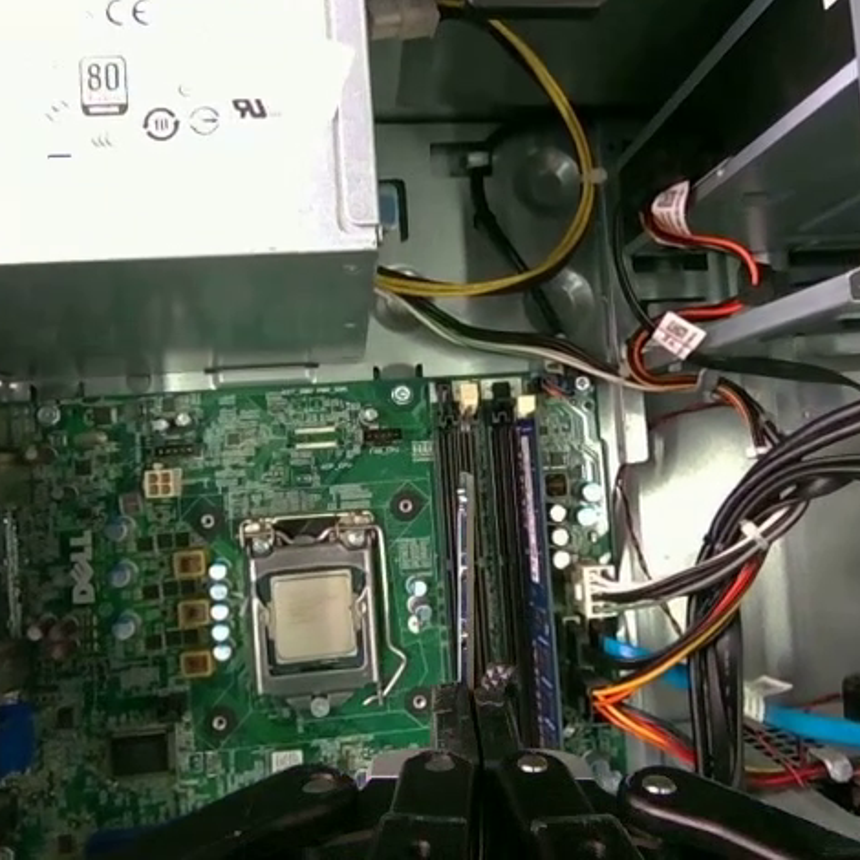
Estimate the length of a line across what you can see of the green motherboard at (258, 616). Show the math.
Physical span ≈ 16.0 cm
Endpoints: (17, 630), (450, 606)
Apparent span = sqrt((450 - 17)^2 + (630 - 606)^2) = 434 px
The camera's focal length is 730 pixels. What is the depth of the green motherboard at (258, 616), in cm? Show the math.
Distance = focal length * physical span / apparent span = 730 * 16.0 / 434 = 26.9 cm
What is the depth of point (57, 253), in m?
0.14
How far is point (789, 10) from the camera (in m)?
0.18
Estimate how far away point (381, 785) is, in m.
0.11
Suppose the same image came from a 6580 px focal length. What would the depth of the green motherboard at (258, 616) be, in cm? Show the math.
Distance = focal length * physical span / apparent span = 6580 * 16.0 / 434 = 242.6 cm
